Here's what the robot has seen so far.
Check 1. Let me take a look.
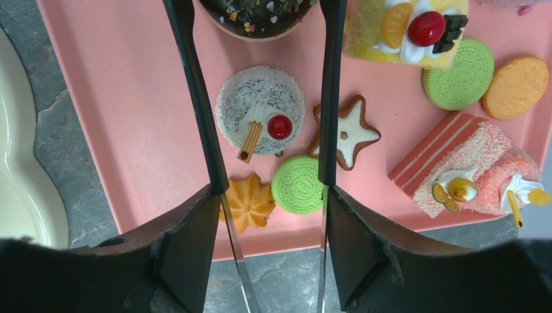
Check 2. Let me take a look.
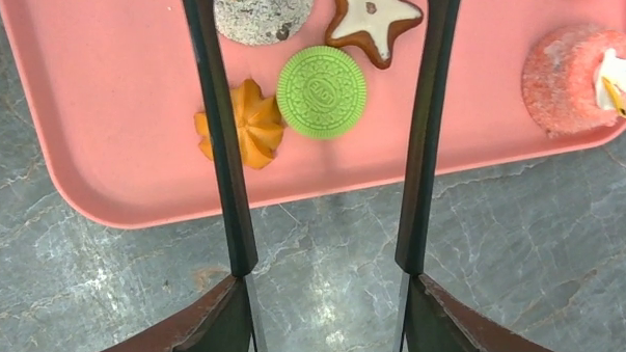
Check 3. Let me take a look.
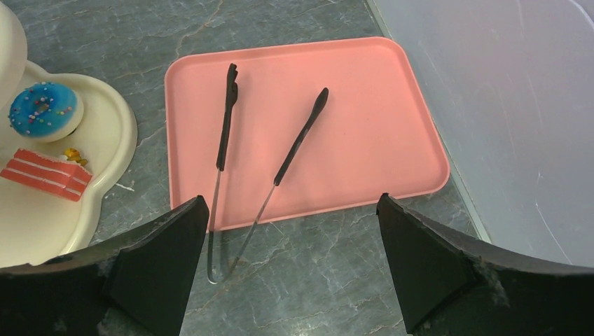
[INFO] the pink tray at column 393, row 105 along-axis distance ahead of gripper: 0.219 m
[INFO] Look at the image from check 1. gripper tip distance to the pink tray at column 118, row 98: 0.112 m
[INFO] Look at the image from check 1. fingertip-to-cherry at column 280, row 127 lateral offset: 0.005 m to the right
